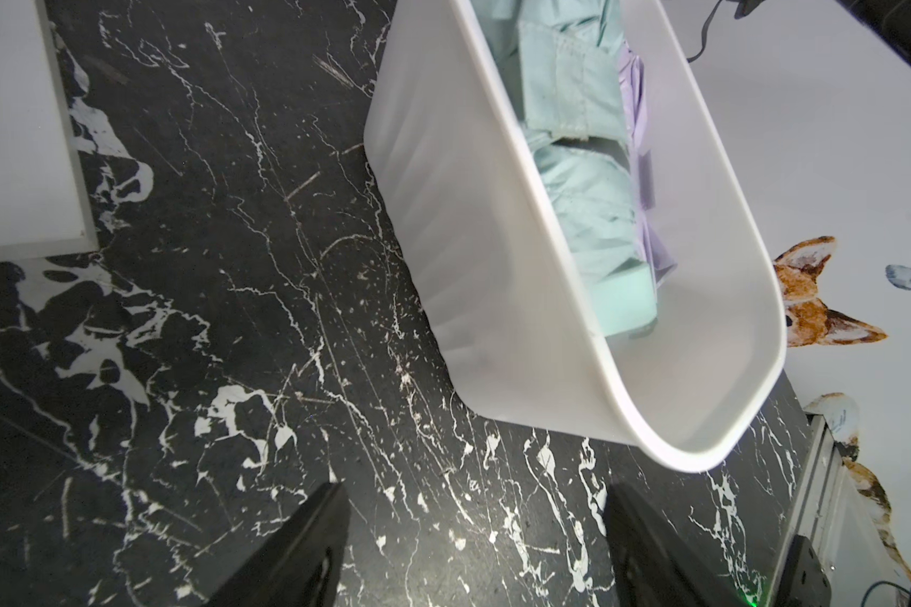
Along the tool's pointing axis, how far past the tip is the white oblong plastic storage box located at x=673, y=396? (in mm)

78

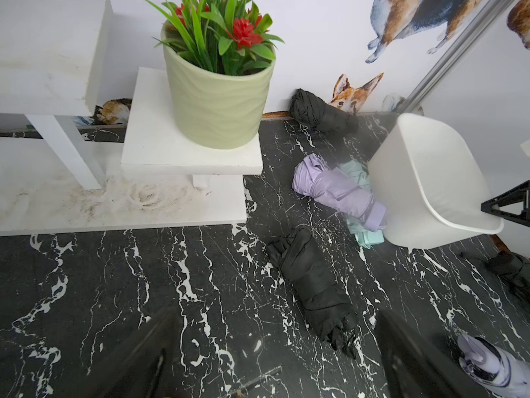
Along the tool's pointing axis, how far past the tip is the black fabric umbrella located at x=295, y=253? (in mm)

201

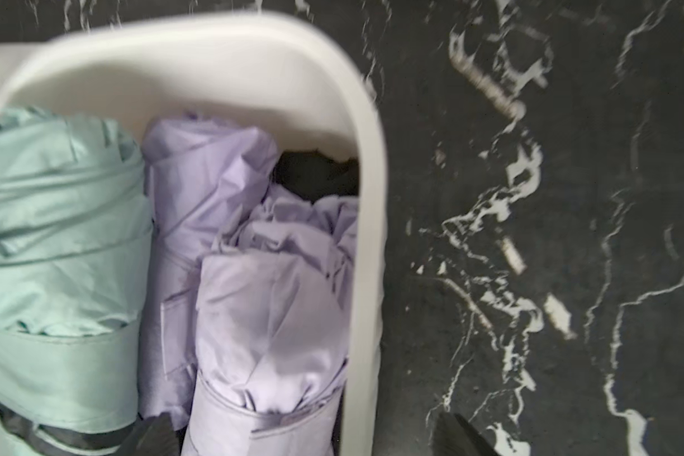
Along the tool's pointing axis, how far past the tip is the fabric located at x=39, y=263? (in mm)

35

